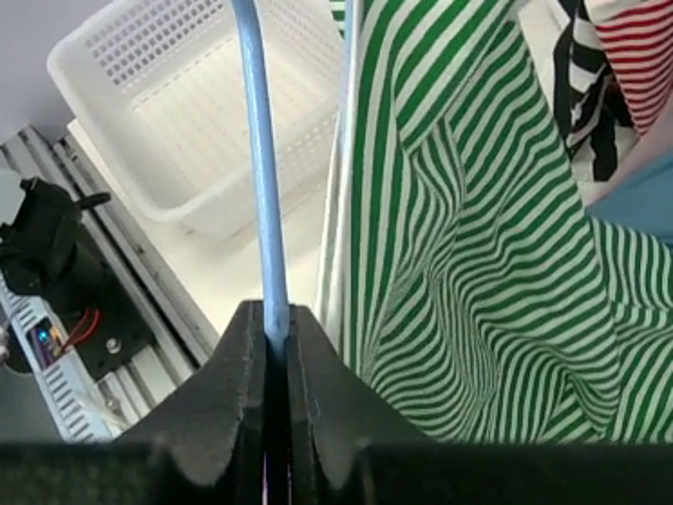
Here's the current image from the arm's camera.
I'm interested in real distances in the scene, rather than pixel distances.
- Distance (the spot at pixel [26, 107], the spot at pixel [149, 230]): 0.297 metres
- the spot at pixel [198, 134] range from camera: 0.785 metres
- the spot at pixel [310, 0] distance from viewpoint: 0.694 metres
- camera proximity the spot at pixel [26, 107] vs the spot at pixel [8, 332]: the spot at pixel [8, 332]
- camera depth of the spot at pixel [165, 167]: 0.764 metres
- lens-to-spot at pixel [149, 230] distance: 0.734 metres
- range to the spot at pixel [632, 15]: 0.449 metres
- distance from the spot at pixel [165, 167] to the spot at pixel [198, 134]: 0.054 metres
